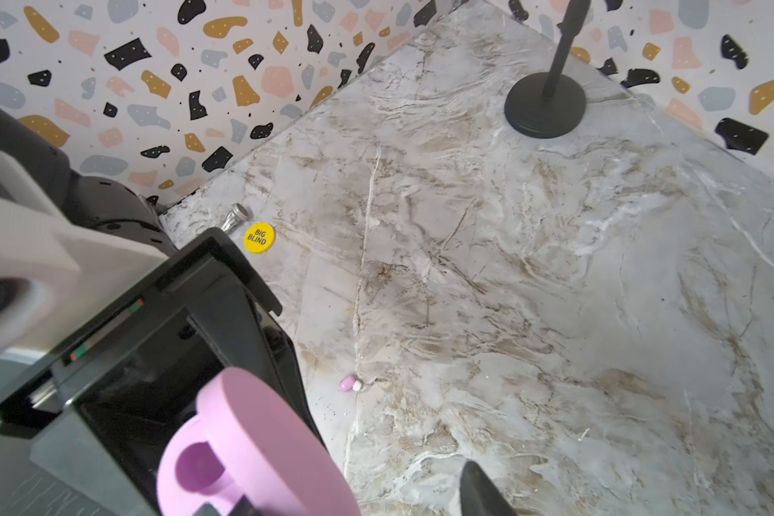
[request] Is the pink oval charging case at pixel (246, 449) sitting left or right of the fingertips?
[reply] left
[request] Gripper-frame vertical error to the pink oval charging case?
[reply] up by 2.2 cm
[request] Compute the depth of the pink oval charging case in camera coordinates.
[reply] ~7.8 cm
